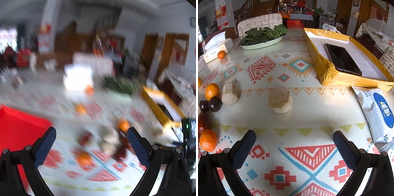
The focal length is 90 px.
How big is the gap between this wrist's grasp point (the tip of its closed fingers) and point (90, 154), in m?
0.120

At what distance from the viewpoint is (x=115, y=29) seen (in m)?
3.773

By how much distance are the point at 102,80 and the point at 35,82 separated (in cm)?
44.8

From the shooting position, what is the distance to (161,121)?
0.345 metres

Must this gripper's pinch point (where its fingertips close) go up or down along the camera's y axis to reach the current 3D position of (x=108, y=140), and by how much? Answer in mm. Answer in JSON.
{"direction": "down", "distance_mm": 67}

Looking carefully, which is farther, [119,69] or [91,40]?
[119,69]

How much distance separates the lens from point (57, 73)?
0.620 meters

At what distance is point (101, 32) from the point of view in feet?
12.797

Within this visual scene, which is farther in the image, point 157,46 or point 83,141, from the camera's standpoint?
point 157,46

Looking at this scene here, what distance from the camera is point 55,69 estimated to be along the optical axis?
0.854 m

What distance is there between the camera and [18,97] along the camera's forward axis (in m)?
0.313

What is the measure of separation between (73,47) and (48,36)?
156.9 cm

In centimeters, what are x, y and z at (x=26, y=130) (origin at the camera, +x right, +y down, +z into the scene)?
(-20.4, 9.4, 19.7)

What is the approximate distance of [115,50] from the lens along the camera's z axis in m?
2.761

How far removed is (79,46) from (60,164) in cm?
399.9

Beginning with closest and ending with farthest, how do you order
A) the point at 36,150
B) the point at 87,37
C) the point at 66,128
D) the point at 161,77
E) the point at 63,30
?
1. the point at 36,150
2. the point at 66,128
3. the point at 161,77
4. the point at 63,30
5. the point at 87,37

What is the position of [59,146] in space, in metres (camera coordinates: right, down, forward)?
(-0.095, 0.122, 0.197)

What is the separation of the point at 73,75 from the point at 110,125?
0.304 metres

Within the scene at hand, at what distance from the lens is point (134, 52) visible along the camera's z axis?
159.59 inches

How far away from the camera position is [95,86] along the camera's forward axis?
0.543 metres

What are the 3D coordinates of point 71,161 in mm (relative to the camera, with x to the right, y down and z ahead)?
(-60, 145, 170)

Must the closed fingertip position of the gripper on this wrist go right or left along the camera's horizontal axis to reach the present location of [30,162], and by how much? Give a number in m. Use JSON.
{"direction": "left", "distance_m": 0.040}

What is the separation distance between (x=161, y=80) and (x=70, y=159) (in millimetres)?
2050

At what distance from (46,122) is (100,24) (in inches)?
204.98

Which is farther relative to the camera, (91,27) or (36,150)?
(91,27)

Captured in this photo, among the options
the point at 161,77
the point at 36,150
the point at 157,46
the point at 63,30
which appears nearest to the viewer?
the point at 36,150

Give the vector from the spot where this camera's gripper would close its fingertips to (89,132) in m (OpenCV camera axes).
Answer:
(-0.017, 0.061, 0.127)
